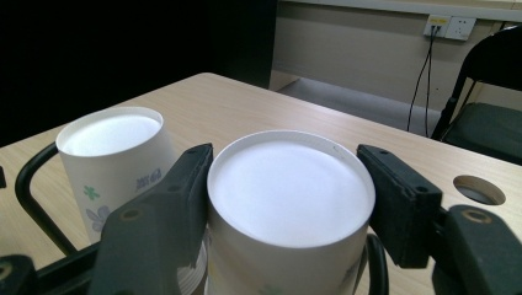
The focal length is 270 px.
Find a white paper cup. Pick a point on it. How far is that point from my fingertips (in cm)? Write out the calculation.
Where the fingertips would meet: pixel (281, 162), depth ≈ 11.2 cm
White paper cup: pixel (292, 191), depth ≈ 8.2 cm
Ahead = object depth - fingertip depth = 8.2 - 11.2 = -3.0 cm
Right of the fingertips ≈ 0.1 cm
Down from the fingertips ≈ 0.7 cm
Total distance = √(ahead² + right² + down²) = √((-3.0)² + 0.1² + 0.7²) = 3.1 cm
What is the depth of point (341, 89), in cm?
155.1
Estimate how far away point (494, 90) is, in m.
1.14
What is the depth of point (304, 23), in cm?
148.9
